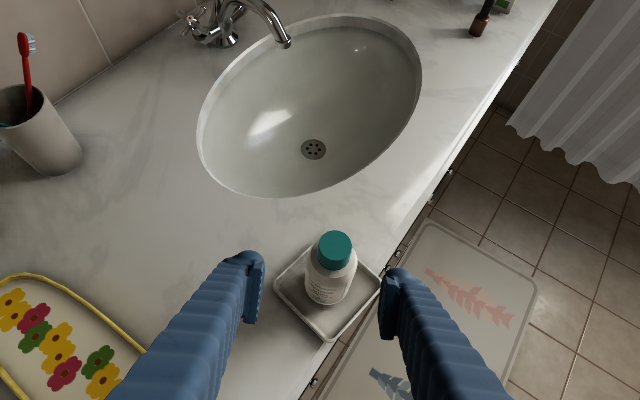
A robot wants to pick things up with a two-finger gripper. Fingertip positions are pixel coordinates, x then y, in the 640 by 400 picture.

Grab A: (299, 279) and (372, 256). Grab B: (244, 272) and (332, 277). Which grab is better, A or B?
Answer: A

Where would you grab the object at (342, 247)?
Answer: [[298, 253], [364, 270]]

